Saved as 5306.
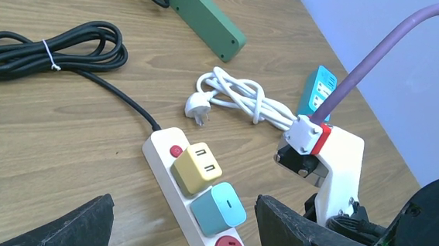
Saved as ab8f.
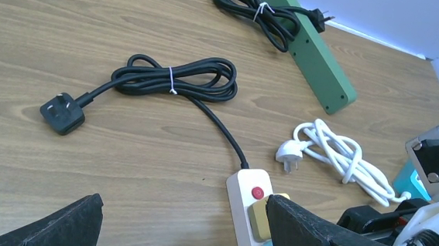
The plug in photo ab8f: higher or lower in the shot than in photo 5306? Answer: Lower
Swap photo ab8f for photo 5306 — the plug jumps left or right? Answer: Left
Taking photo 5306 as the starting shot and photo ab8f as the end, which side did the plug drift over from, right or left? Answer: Left
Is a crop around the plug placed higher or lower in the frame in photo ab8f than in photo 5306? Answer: Lower
